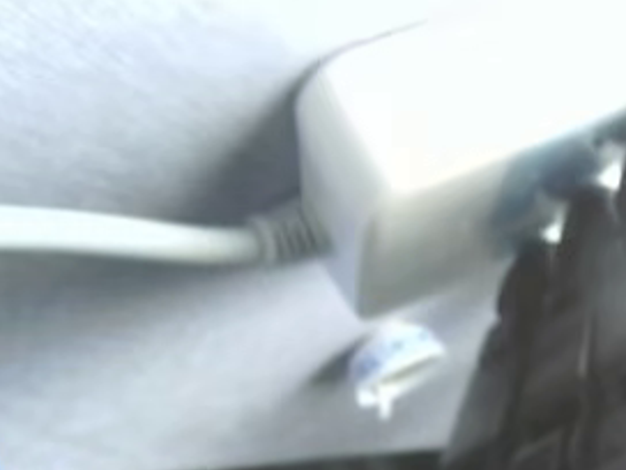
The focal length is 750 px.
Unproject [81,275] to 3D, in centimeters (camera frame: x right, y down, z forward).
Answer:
(-5.5, 1.1, 20.2)

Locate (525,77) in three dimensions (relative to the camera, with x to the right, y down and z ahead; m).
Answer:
(0.044, -0.033, 0.160)

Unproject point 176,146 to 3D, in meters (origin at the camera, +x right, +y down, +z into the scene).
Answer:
(-0.027, -0.017, 0.171)

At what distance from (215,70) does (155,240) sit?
36 millimetres

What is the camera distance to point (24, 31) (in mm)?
133

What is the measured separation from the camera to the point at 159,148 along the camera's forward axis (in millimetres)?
170

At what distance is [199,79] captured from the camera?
158 millimetres

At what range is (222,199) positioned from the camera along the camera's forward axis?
19.4 centimetres

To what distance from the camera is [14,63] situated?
13.7 cm

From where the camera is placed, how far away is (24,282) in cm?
19.3

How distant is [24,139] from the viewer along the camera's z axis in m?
0.15

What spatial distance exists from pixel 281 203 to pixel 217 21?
6.3 cm

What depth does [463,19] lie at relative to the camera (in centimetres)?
17.2

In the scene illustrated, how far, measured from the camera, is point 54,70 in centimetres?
14.1

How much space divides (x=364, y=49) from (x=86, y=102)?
54 mm
